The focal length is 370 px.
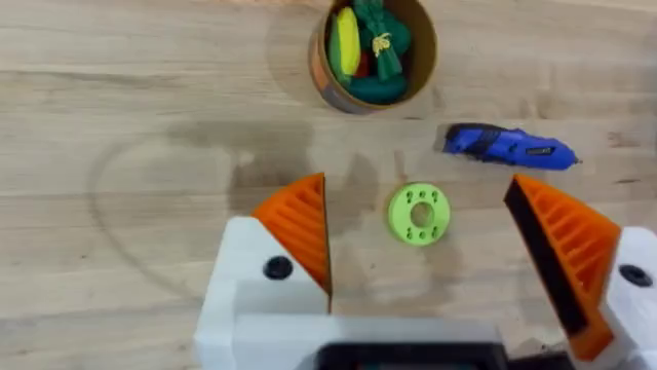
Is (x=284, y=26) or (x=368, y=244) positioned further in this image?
(x=368, y=244)

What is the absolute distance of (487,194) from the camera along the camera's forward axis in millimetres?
575

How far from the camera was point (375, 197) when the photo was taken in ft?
1.738

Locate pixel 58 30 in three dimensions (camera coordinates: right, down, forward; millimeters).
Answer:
(-301, -178, 421)

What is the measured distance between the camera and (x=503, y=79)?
1.879ft

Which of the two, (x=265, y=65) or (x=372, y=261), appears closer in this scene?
(x=265, y=65)

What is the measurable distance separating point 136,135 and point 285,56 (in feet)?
0.688

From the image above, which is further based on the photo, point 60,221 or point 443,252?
point 443,252

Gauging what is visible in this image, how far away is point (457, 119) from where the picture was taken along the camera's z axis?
21.90 inches

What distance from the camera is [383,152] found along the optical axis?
1.736 feet

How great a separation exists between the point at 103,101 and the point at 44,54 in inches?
2.96

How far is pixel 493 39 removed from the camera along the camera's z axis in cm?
56.4

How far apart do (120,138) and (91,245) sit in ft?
0.429

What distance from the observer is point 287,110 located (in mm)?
492

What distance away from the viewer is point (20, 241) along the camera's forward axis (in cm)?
42.3

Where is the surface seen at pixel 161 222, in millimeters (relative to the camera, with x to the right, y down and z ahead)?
(-202, 42, 461)

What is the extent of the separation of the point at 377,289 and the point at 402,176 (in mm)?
166

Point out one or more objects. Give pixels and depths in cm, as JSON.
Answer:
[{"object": "dark green vegetable", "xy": [385, 53], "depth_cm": 42.3}, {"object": "disc", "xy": [420, 214], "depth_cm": 54.0}]
